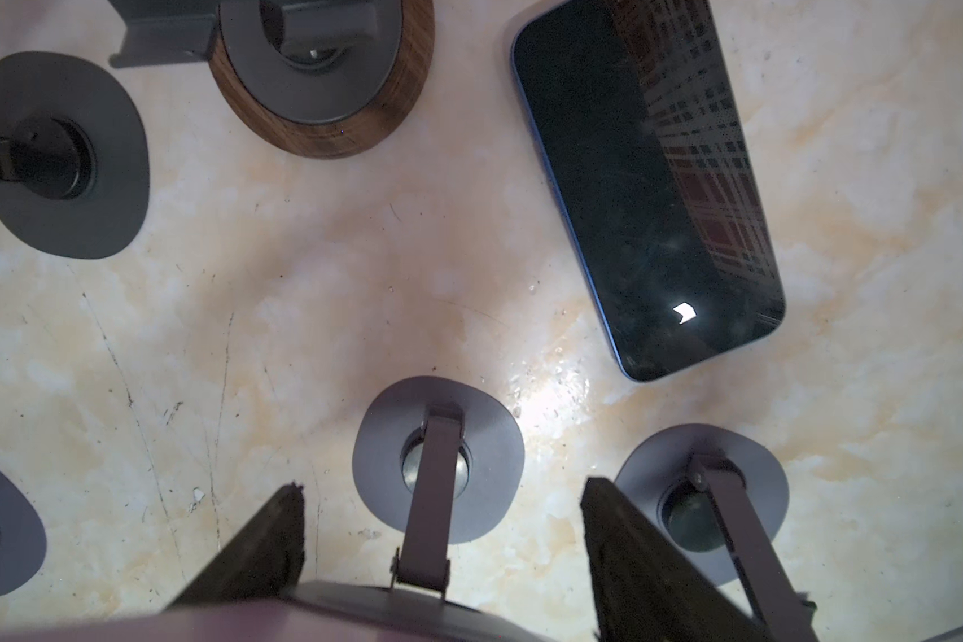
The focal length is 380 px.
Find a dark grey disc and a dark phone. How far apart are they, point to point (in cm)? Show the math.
Dark grey disc: at (37, 83), depth ≈ 16.5 cm
Dark phone: at (620, 73), depth ≈ 14.4 cm
Difference across the image ≈ 24.4 cm
Depth difference = 16.5 - 14.4 = 2.1 cm
Distance = √(difference across the image² + depth difference²) = √(24.4² + 2.1²) = 24.5 cm
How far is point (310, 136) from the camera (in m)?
0.154
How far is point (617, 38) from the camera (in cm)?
14.2
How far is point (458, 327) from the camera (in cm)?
17.5
